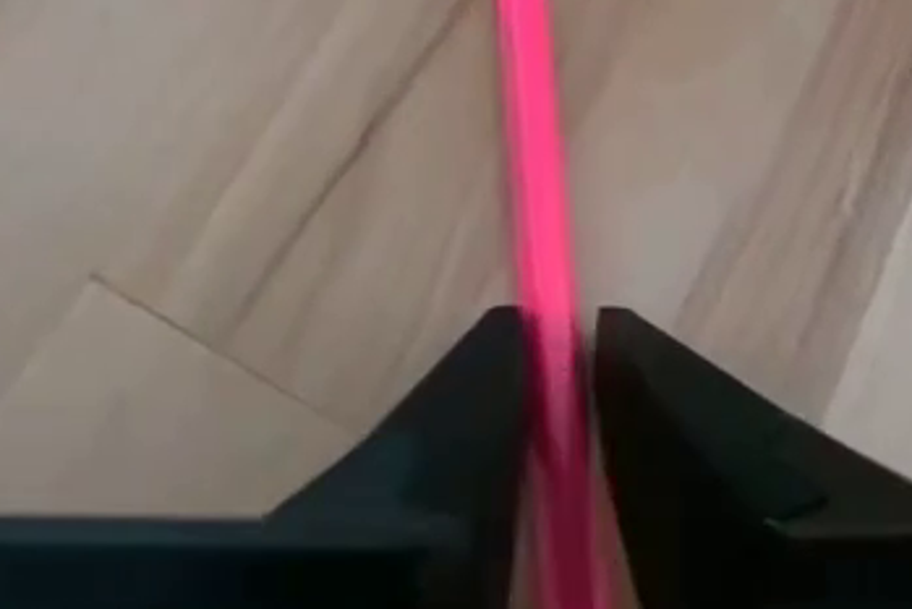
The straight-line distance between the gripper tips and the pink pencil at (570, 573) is 29 millimeters.
